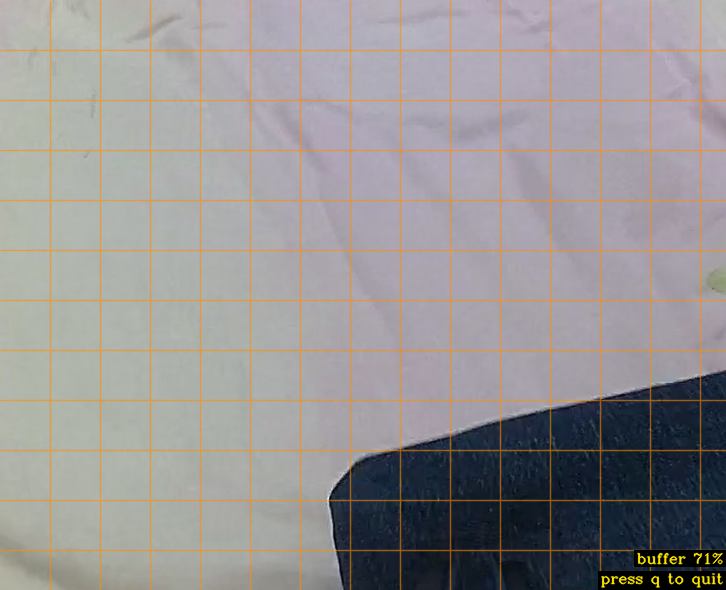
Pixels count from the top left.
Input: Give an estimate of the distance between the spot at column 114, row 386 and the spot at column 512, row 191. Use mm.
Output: 187
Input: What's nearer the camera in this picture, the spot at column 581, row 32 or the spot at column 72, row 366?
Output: spot at column 72, row 366
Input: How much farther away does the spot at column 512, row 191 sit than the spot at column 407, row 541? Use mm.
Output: 154
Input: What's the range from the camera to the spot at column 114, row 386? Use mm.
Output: 275
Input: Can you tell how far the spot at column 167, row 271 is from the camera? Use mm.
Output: 314
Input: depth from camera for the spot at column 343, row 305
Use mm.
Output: 289
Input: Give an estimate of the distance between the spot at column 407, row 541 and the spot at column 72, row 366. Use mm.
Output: 175
